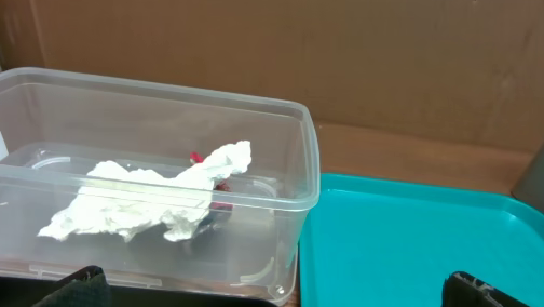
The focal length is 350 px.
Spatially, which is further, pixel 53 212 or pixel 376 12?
pixel 376 12

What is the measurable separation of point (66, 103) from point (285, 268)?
300mm

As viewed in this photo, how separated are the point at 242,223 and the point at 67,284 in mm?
169

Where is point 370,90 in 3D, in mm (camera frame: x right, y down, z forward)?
(167, -106, 591)

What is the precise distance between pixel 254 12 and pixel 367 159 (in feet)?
0.95

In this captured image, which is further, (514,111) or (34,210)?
(514,111)

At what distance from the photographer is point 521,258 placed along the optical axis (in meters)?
0.36

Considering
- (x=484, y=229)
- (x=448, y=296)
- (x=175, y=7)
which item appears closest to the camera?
(x=448, y=296)

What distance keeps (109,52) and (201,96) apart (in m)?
0.35

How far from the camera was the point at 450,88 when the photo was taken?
22.62 inches

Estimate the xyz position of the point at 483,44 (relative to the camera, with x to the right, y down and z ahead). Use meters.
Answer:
(0.327, -0.168, 0.537)

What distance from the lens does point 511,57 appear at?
0.54m

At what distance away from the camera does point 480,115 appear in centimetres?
59.3

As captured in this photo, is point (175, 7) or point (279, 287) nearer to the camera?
point (279, 287)

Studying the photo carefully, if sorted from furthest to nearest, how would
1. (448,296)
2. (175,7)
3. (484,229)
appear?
(175,7) > (484,229) > (448,296)

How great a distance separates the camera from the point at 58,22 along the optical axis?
62.2cm

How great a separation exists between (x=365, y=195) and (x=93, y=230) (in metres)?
0.30

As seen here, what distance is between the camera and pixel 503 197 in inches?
17.15

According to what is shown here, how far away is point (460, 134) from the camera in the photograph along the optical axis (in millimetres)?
615

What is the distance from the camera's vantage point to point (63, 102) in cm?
38.8

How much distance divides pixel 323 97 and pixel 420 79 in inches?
6.33

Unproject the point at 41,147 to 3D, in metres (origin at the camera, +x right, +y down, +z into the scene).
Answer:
(-0.267, -0.007, 0.407)

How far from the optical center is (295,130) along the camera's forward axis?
379mm
